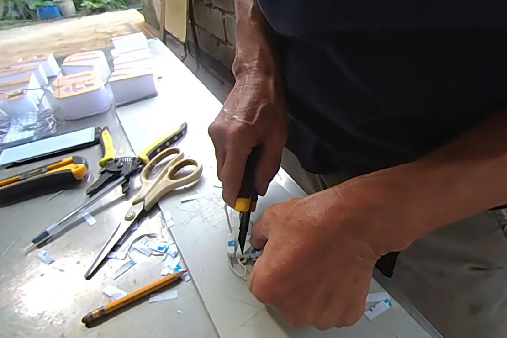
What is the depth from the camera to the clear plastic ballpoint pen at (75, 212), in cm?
36.4
